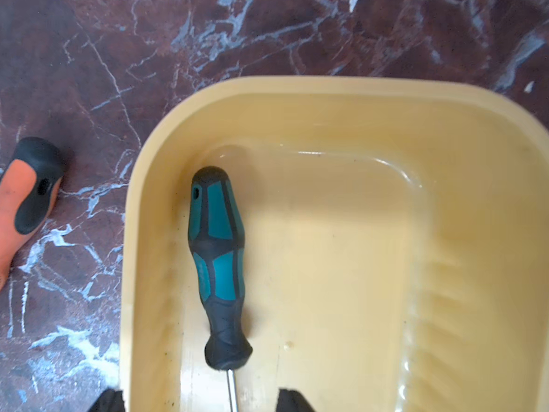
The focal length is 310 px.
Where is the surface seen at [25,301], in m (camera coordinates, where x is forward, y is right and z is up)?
(0.167, -0.158, -0.057)

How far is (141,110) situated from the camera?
0.577 ft

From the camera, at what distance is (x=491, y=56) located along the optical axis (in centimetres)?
20.6

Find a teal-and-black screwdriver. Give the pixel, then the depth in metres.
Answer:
[217, 261], 0.151 metres

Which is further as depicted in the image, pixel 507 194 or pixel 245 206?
pixel 245 206

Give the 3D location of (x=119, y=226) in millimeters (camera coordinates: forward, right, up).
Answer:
(176, -95, -12)

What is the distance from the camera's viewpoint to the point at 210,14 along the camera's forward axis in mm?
181

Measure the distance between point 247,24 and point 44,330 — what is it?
8.42 inches

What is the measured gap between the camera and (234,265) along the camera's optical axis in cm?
15.7

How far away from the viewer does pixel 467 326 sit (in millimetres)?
174

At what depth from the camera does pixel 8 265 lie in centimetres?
15.6

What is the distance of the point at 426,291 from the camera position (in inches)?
7.80

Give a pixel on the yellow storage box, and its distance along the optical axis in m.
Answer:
(487, 280), 0.166 m

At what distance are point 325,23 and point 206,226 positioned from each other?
0.126 m

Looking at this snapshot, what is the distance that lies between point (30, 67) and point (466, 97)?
0.715 feet

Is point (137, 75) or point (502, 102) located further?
point (137, 75)

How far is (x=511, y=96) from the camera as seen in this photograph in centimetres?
20.9

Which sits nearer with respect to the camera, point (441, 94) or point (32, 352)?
point (441, 94)
